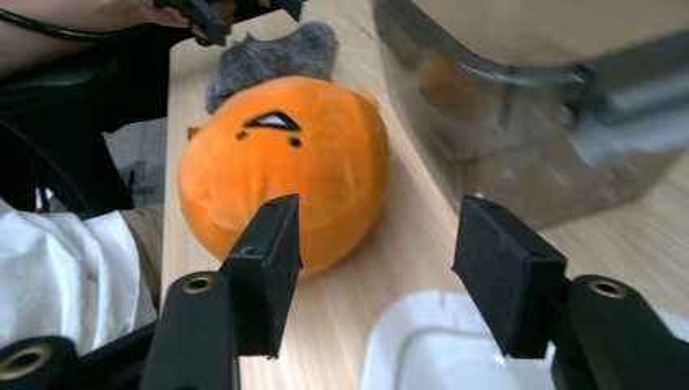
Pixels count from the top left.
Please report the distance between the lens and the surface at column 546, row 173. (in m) Roughly 0.176 m from the viewpoint.
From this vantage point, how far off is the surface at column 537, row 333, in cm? 7.5 cm.
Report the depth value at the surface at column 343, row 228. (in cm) Close to 18.0 cm.
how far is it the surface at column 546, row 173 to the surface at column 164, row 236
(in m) That's roughly 0.269 m.
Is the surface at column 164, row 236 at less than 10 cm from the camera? Nope.
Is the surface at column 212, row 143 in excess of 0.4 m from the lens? Nope.
